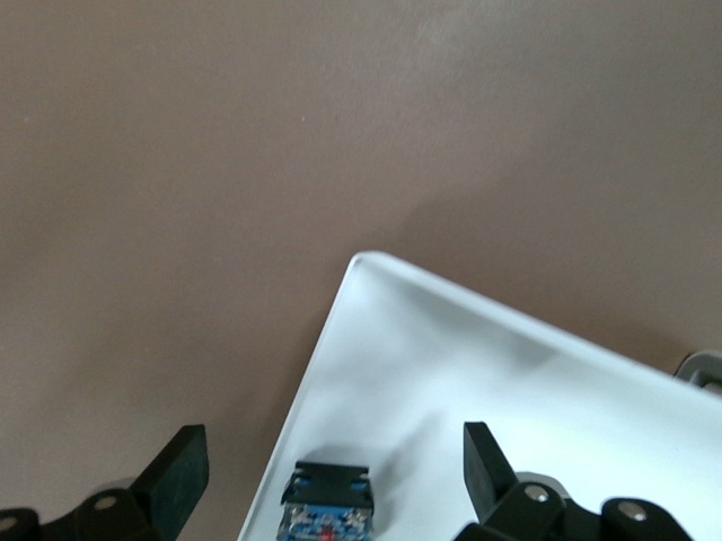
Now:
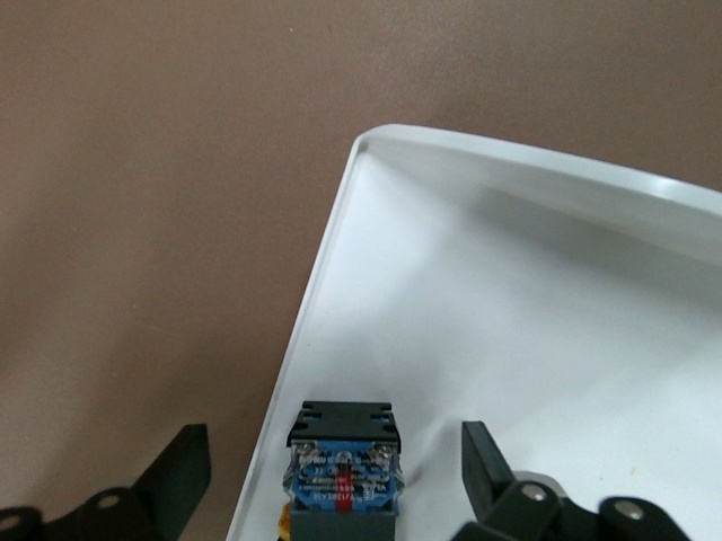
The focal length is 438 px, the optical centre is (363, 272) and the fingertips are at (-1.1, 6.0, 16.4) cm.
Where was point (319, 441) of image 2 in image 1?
[308, 505]
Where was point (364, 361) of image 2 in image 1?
[350, 429]
